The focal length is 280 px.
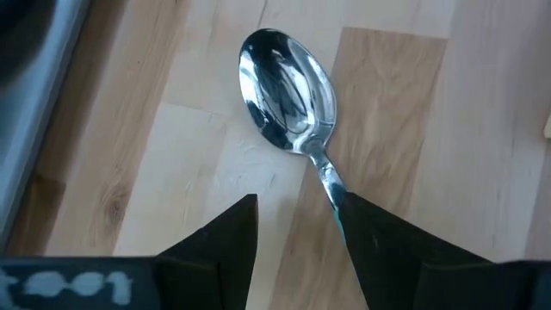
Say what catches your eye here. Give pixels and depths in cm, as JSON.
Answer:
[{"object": "spoon", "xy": [288, 95], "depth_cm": 12.5}]

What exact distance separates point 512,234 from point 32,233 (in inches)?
9.48

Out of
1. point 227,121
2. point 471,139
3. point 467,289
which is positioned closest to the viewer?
point 467,289

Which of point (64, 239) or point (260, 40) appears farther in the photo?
point (64, 239)

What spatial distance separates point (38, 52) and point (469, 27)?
213 millimetres

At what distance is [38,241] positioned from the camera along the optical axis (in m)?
0.159

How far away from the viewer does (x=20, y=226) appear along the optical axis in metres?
0.163

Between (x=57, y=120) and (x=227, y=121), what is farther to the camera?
(x=57, y=120)

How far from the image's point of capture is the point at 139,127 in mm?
153

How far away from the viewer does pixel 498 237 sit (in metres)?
0.109

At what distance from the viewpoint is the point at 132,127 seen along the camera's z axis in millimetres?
154

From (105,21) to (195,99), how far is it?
8.3 cm

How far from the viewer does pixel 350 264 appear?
0.120 metres

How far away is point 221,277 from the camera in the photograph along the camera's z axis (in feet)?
0.190

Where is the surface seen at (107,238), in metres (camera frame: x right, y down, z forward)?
(-0.092, 0.043, 0.149)

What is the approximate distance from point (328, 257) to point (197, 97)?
102mm

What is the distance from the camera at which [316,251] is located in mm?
124

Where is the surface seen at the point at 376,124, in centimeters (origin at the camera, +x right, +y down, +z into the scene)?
(4.5, -1.5, 12.5)
